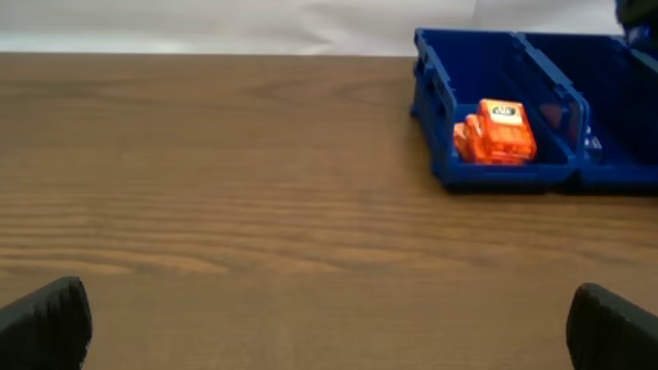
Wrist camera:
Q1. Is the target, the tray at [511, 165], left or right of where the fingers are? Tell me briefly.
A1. I'm going with right.

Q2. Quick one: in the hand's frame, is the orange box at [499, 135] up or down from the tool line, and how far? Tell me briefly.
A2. Shift 10.4 cm down.

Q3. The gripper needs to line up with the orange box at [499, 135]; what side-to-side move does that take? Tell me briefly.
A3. It's 12.4 cm right.

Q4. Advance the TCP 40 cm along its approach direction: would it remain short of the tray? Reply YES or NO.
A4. NO

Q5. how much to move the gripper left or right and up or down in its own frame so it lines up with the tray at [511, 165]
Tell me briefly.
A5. Move 12.9 cm right and 11.6 cm down.

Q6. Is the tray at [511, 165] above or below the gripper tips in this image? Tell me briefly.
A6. The tray at [511, 165] appears above the gripper tips in the image.

